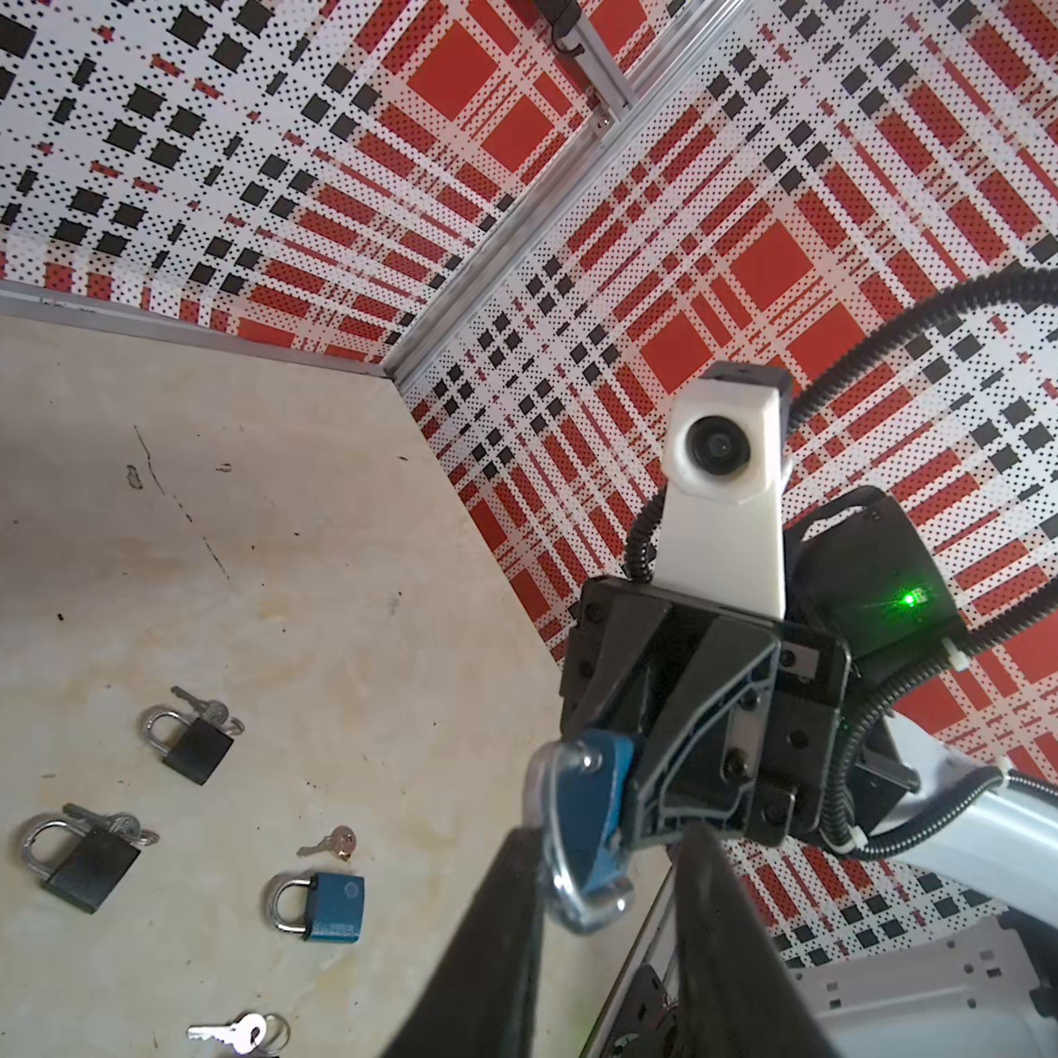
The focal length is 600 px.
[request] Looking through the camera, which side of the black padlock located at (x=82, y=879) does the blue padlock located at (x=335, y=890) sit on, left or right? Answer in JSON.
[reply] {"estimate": "right"}
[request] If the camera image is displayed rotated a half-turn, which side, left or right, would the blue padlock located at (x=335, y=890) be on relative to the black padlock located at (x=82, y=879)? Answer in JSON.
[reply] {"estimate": "left"}
